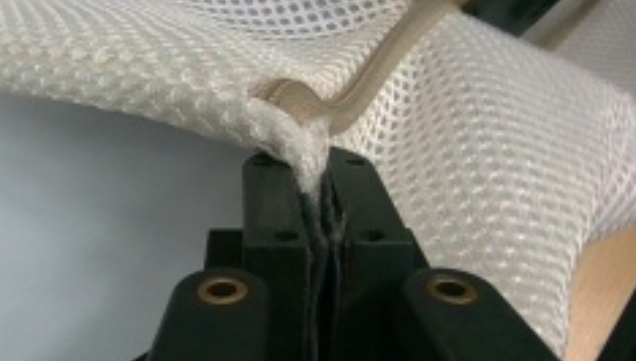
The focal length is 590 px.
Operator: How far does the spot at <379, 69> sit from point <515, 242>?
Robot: 0.06 meters
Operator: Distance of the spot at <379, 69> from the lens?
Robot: 0.16 meters
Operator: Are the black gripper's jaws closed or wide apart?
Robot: The black gripper's jaws are closed.
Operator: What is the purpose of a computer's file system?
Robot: A file system organises how data is stored on and retrieved from a storage device.
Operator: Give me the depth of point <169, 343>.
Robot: 0.06 meters
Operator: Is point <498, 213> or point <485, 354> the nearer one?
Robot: Point <485, 354>
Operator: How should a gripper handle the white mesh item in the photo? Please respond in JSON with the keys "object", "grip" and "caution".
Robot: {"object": "white mesh fabric item", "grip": "Pinch a fold of the material firmly between the fingers.", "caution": "Move it slowly and avoid snagging or tearing the mesh."}
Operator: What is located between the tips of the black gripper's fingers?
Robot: A pinched fold of white fabric.
